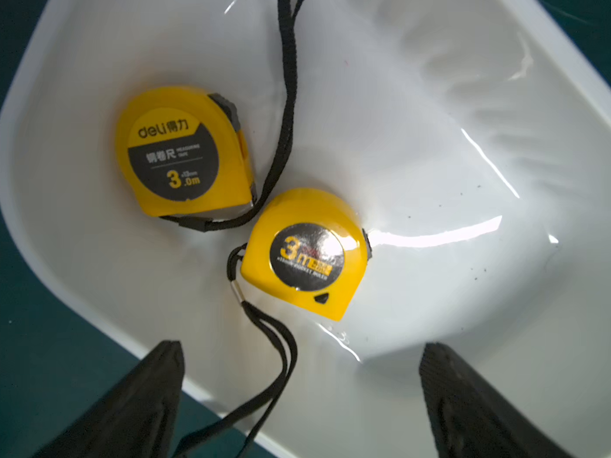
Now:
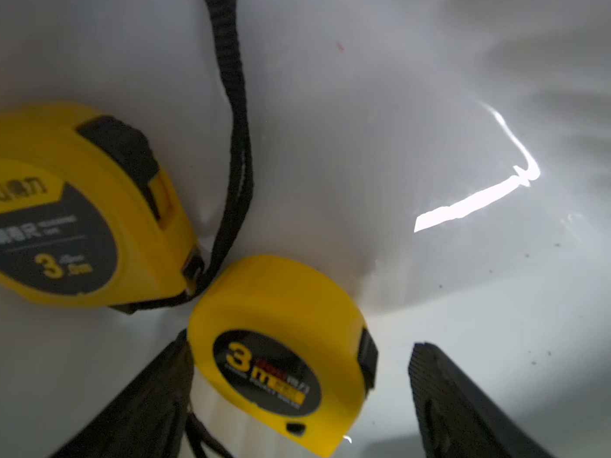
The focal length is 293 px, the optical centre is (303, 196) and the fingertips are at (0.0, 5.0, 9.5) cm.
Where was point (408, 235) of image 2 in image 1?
[390, 181]
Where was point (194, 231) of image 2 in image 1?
[251, 176]
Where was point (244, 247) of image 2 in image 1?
[284, 186]
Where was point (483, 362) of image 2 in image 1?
[442, 280]
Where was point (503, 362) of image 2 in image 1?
[455, 279]
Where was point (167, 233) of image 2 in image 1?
[245, 162]
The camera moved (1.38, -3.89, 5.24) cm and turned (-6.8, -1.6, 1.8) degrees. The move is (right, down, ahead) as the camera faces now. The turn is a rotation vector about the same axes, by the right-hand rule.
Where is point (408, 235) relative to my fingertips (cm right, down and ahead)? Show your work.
Same point in image 1: (390, 181)
Lens distortion: small
Without the rotation = (390, 181) rotated by (6.8, 1.6, -1.8) degrees = (399, 143)
Disparity in y = 143 − 235 = -92 px
Pixels from centre = 143 − 196 = -53 px
Depth = (focal length × move down − pixels from centre × move ahead) / disparity = (293 × (-3.89) − (-53) × 5.24) / (-92) = (-1139.77 − (-277.72)) / (-92) = -862.05 / (-92) = 9.4 cm
Right of the camera = (x − centre x) × depth / focal length = (408 − 303) × 9.4 / 293 = 3.4 cm
Down from the camera = (y − centre y) × depth / focal length = (235 − 196) × 9.4 / 293 = 1.3 cm
Offset = (right, down, depth) − fingertips = (3.4, 1.3, 9.4) − (0.0, 5.0, 9.5) = (3.4, -3.7, -0.1) cm
Is that point where the fingertips would close? no
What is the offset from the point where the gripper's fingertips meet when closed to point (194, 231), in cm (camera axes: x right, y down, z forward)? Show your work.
Same point in image 1: (251, 176)
Lens distortion: small
Without the rotation = (251, 176) rotated by (6.8, 1.6, -1.8) degrees = (258, 142)
Disparity in y = 142 − 231 = -89 px
Pixels from centre = 142 − 196 = -54 px
Depth = (focal length × move down − pixels from centre × move ahead) / disparity = (293 × (-3.89) − (-54) × 5.24) / (-89) = (-1139.77 − (-282.96)) / (-89) = -856.81 / (-89) = 9.6 cm
Right of the camera = (x − centre x) × depth / focal length = (194 − 303) × 9.6 / 293 = -3.6 cm
Down from the camera = (y − centre y) × depth / focal length = (231 − 196) × 9.6 / 293 = 1.1 cm
Offset = (right, down, depth) − fingertips = (-3.6, 1.1, 9.6) − (0.0, 5.0, 9.5) = (-3.6, -3.9, 0.1) cm
Is that point where the fingertips would close? no
